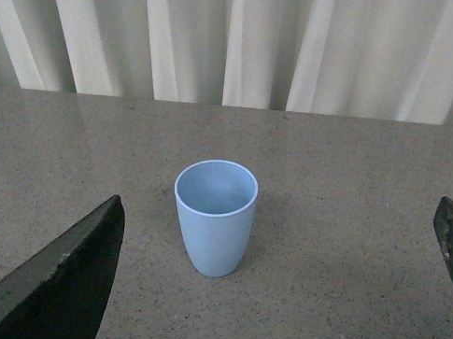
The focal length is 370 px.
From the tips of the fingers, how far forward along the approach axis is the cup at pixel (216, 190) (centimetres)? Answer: The cup at pixel (216, 190) is 23.2 centimetres ahead.
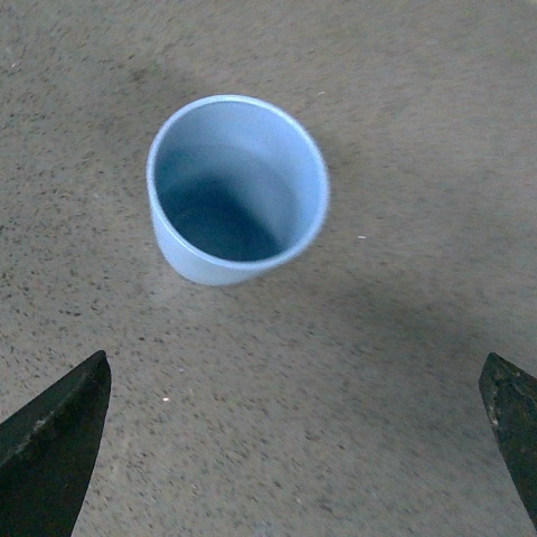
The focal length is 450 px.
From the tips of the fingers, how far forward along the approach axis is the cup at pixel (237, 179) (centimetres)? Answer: The cup at pixel (237, 179) is 16.8 centimetres ahead.
